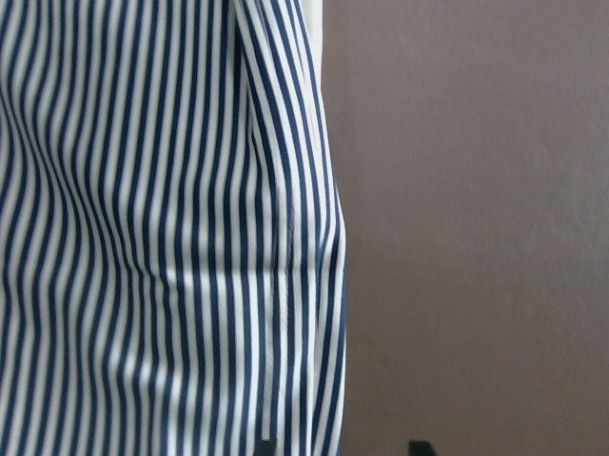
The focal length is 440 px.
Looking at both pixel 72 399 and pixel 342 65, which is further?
pixel 342 65

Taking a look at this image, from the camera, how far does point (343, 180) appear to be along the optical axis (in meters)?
0.196

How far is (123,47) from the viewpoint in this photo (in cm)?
18.5

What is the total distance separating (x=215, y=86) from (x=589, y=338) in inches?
7.81

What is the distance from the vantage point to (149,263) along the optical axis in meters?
0.176

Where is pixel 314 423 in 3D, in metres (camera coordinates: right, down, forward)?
(0.004, 0.080, 0.179)

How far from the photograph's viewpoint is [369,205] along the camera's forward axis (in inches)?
7.69

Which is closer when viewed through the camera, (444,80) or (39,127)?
(39,127)

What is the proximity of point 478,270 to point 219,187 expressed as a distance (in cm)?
11.9

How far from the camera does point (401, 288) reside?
19.2 centimetres

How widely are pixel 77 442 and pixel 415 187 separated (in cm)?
17.5

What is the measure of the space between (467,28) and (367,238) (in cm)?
11.1

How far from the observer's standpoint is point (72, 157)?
7.04 inches

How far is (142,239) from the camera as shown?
17.6 cm

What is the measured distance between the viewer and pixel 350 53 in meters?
0.201

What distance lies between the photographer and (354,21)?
203 millimetres

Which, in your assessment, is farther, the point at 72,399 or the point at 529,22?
the point at 529,22

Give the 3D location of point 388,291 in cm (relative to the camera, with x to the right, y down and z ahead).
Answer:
(3.6, 2.8, 19.2)

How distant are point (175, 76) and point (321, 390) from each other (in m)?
0.145

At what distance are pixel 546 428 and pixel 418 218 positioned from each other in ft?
0.352

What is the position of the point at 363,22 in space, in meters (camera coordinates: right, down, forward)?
(0.027, -0.095, 0.203)
